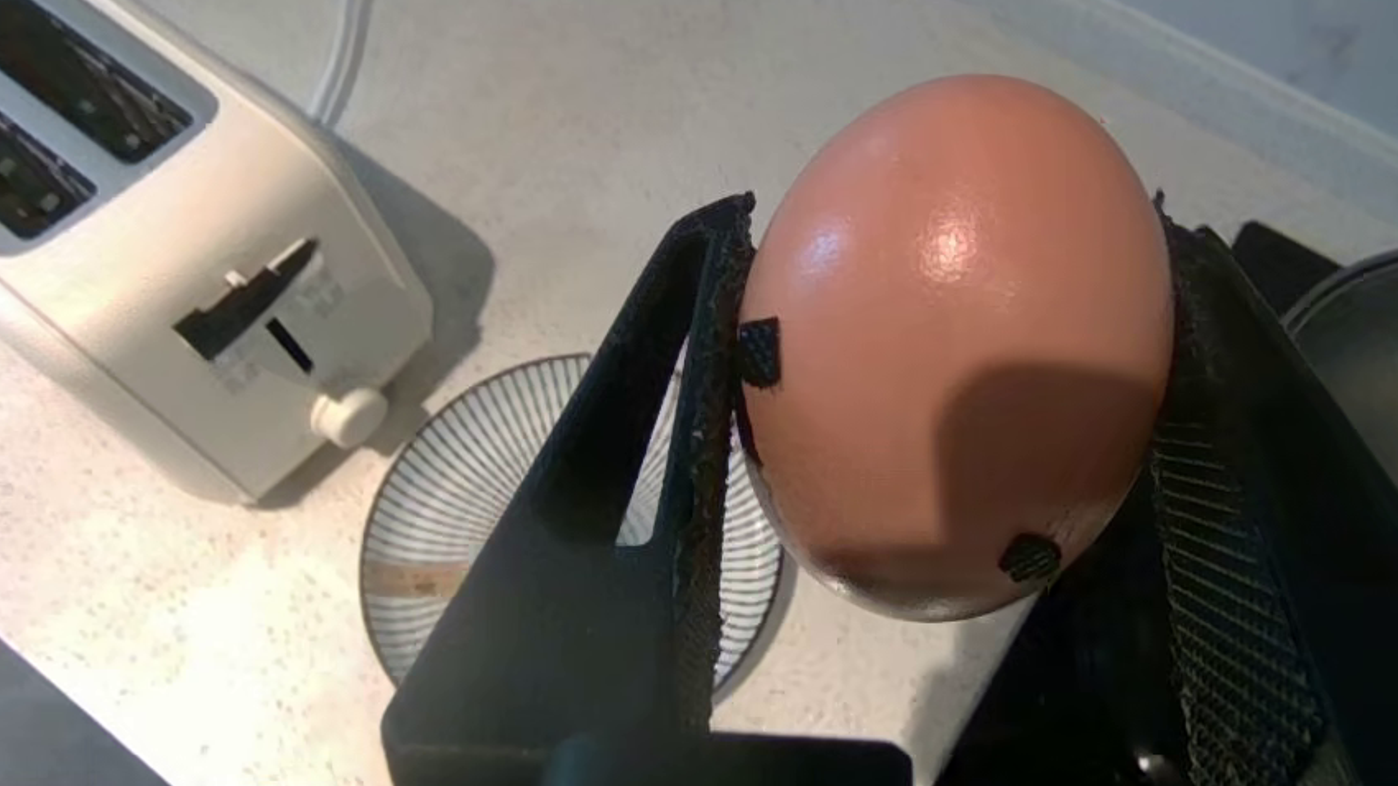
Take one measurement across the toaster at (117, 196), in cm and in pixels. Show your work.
Physical size ≈ 12.6 cm
Opposite edges: (0, 337), (228, 65)
Size in the image = √((228 − 0)² + (337 − 65)²) = 355 px
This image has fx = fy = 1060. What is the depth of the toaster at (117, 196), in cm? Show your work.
Distance = focal length × physical size ÷ size in the image = 1060 × 12.6 ÷ 355 = 37.6 cm
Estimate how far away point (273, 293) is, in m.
0.381
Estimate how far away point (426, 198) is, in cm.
58.3
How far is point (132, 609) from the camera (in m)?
0.459
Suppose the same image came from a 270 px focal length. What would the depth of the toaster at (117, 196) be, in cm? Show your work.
Distance = focal length × physical size ÷ size in the image = 270 × 12.6 ÷ 355 = 9.6 cm
